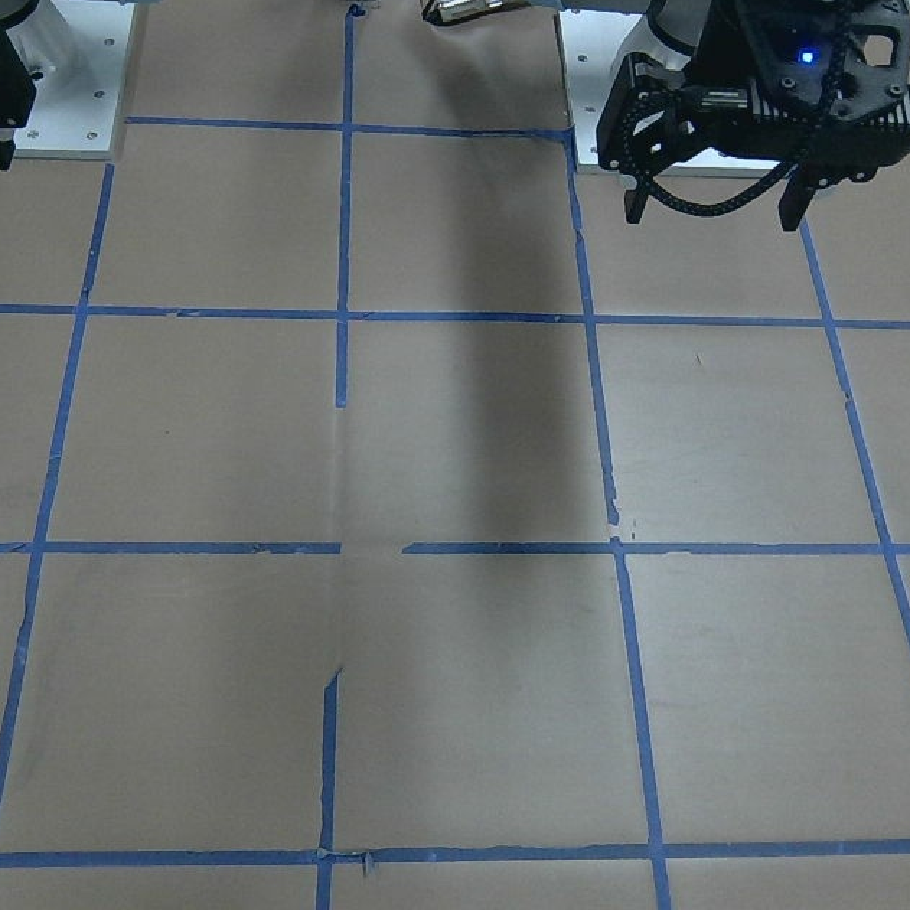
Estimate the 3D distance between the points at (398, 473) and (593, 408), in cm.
19.4
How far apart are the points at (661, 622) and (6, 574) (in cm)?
54.2
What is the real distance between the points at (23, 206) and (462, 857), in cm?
74.3
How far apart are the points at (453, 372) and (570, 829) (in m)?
0.405
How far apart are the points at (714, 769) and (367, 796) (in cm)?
26.9
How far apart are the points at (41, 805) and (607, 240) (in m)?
0.724
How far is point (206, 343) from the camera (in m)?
0.947
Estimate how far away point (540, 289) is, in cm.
99.5
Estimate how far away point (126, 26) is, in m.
1.137
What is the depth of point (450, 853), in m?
0.738
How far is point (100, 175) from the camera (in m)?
1.042
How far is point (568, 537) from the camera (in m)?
0.869
